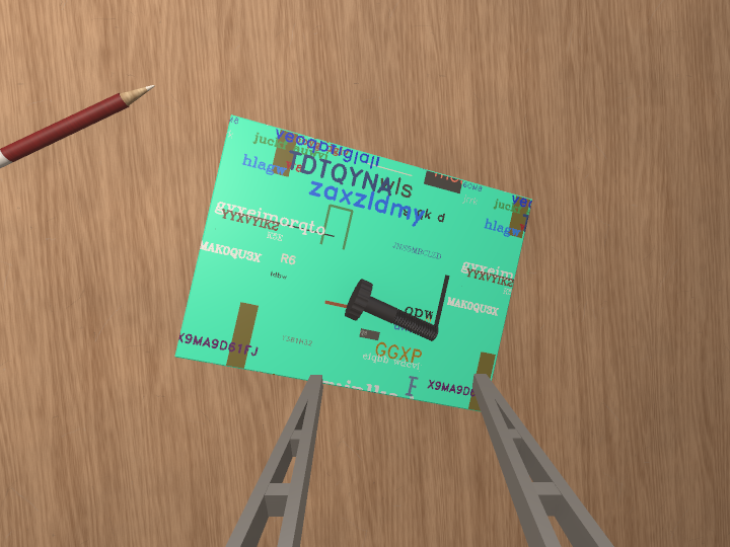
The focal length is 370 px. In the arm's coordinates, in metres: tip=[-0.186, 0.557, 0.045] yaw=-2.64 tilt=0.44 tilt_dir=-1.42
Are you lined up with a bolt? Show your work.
Bolt: at (386, 312)
Spot straight below the gripper: (361, 332)
Error right in the picture ≈ 0.013 m
Error up in the picture ≈ 0.013 m
Picture right, in the arm's axes = (cos(yaw), sin(yaw)) = (cos(-2.64), sin(-2.64)) = (-0.877, -0.481)
Picture up, in the arm's axes = (-sin(yaw), cos(yaw)) = (0.481, -0.877)
Move = error right × picture right + error up × picture up = 0.013 × (-0.877, -0.481) + 0.013 × (0.481, -0.877) = (-0.005, -0.018) m
New position = tip + move = (-0.186, 0.557) + (-0.005, -0.018) = (-0.191, 0.539) m
Length of the move = √((-0.005)² + (-0.018)²) = 0.019 m
Lined up (within 0.02 m)? 0.019 < 0.02, so yes
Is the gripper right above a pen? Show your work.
Pen: at (69, 126)
Spot straight below the gripper: (361, 332)
Error right in the picture ≈ -0.168 m
Error up in the picture ≈ 0.123 m
Picture right, in the arm's axes = (cos(yaw), sin(yaw)) = (cos(-2.64), sin(-2.64)) = (-0.877, -0.481)
Picture up, in the arm's axes = (-sin(yaw), cos(yaw)) = (0.481, -0.877)
Move = error right × picture right + error up × picture up = -0.168 × (-0.877, -0.481) + 0.123 × (0.481, -0.877) = (0.206, -0.027) m
New position = tip + move = (-0.186, 0.557) + (0.206, -0.027) = (0.020, 0.530) m
Length of the move = √(0.206² + (-0.027)²) = 0.208 m
Lined up (within 0.02 m)? 0.208 ≥ 0.02, so no
